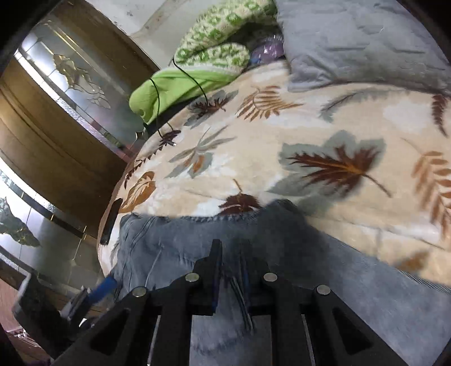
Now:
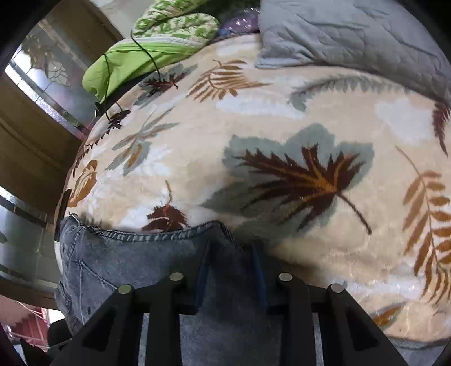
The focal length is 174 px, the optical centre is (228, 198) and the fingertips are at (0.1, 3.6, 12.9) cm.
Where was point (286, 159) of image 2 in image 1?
[324, 156]
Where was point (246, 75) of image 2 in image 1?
[283, 98]
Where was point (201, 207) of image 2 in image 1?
[268, 192]
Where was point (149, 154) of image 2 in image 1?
[213, 161]
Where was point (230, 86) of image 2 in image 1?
[273, 108]
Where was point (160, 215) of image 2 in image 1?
[232, 203]
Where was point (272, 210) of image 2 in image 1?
[320, 189]
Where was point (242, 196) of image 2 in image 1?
[297, 182]
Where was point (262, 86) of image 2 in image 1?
[297, 106]
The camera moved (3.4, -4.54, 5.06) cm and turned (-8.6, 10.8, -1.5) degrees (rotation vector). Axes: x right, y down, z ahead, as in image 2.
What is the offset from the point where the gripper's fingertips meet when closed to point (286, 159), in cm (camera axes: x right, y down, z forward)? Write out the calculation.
In image 1: (324, 156)
Lens distortion: too large to triangulate
Depth ~ 15.2 cm
Right of the camera ~ 5.4 cm
Down from the camera ~ -3.6 cm
Offset = (right, down, depth) - fingertips = (5.4, -3.6, 15.2) - (0.1, 3.6, 12.9) = (5.3, -7.2, 2.3) cm
Is that point where the fingertips would close? no
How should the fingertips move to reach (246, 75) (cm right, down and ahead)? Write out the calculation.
In image 1: (283, 98)
Lens distortion: too large to triangulate
Depth ~ 23.4 cm
Right of the camera ~ 2.9 cm
Down from the camera ~ -20.4 cm
Offset = (right, down, depth) - fingertips = (2.9, -20.4, 23.4) - (0.1, 3.6, 12.9) = (2.8, -24.0, 10.5) cm
Is that point where the fingertips would close? no
